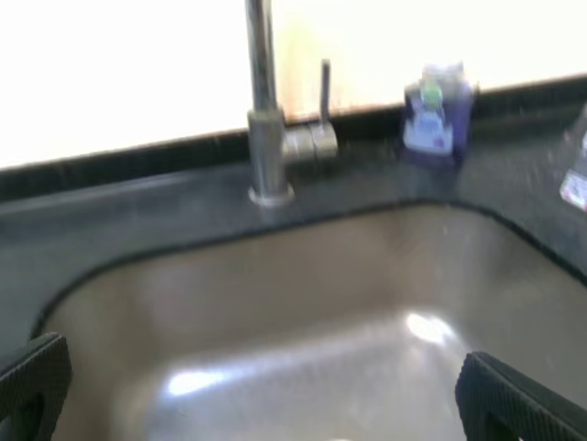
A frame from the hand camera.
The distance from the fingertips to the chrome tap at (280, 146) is thirty-three centimetres.
